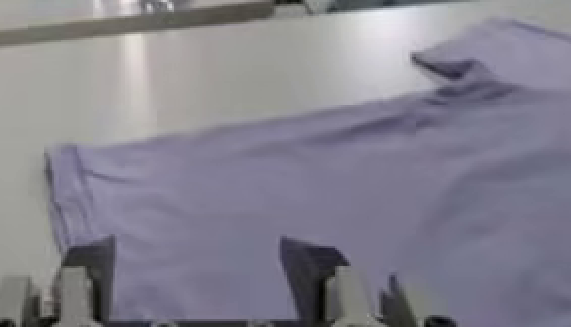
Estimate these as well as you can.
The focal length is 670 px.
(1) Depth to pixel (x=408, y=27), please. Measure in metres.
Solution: Roughly 0.695 m.
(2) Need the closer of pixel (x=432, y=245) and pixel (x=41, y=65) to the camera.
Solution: Pixel (x=432, y=245).
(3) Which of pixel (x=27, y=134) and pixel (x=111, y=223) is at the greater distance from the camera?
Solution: Pixel (x=27, y=134).
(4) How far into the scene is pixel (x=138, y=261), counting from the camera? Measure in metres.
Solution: Roughly 0.372 m.
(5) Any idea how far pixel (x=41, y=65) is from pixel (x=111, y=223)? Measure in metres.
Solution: Roughly 0.273 m.
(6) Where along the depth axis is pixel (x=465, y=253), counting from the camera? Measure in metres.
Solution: Roughly 0.392 m.
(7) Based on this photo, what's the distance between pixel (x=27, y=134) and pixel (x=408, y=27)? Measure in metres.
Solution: Roughly 0.397 m.
